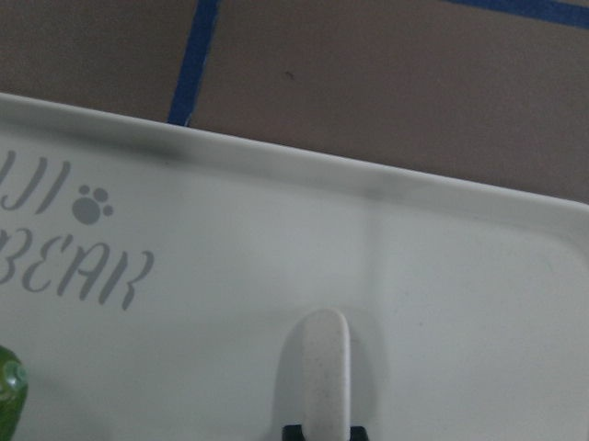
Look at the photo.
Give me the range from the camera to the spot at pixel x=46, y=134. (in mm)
approximately 172 millimeters

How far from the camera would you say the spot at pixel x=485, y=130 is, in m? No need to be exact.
approximately 0.18 meters

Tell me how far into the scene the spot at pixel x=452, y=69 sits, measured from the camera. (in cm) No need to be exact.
approximately 18 centimeters

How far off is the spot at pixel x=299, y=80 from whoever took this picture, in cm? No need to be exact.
approximately 18 centimeters

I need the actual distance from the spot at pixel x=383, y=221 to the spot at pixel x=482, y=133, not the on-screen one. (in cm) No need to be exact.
approximately 6 centimeters

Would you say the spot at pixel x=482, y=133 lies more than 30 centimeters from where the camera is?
nope

